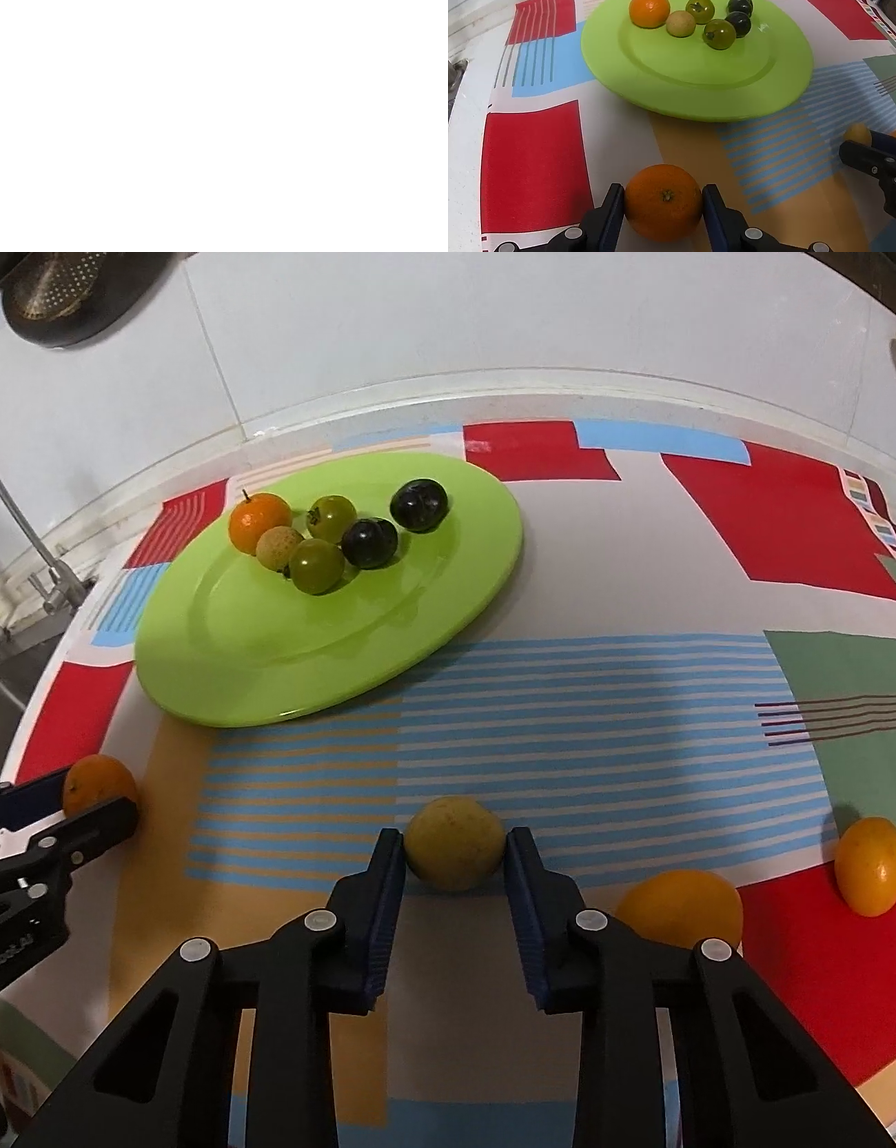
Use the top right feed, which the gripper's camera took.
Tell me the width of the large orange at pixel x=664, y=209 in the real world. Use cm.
approximately 3.6 centimetres
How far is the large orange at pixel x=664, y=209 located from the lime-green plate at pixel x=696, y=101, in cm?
approximately 8.1 centimetres
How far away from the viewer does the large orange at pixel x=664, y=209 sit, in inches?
approximately 3.7 inches
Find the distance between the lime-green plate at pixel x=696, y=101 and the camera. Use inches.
approximately 6.0 inches
